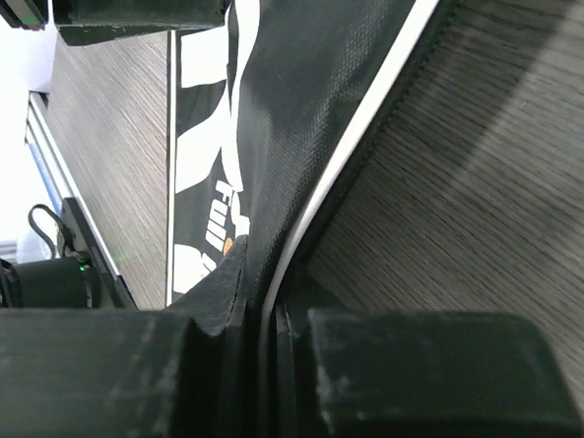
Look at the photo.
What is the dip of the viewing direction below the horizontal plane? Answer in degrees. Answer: 46 deg
